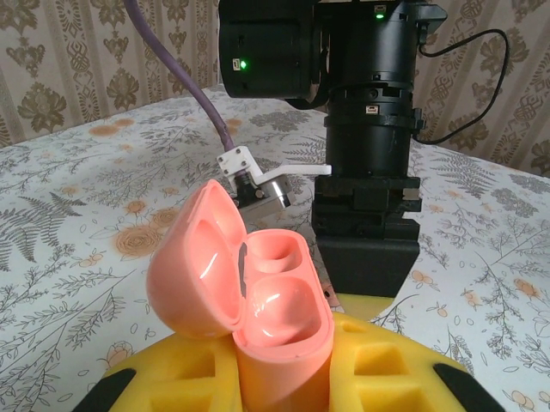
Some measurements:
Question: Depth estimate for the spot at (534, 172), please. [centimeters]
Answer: Depth: 59.3 centimeters.

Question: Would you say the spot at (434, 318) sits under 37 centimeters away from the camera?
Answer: Yes

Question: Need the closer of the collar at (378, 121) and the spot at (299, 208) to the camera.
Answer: The collar at (378, 121), I think.

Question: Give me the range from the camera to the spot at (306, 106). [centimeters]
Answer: It's 24.6 centimeters away.

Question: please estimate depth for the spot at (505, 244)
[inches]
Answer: Maybe 14.8 inches.

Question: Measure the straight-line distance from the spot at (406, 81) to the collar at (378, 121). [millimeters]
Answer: I'd say 32 millimeters.

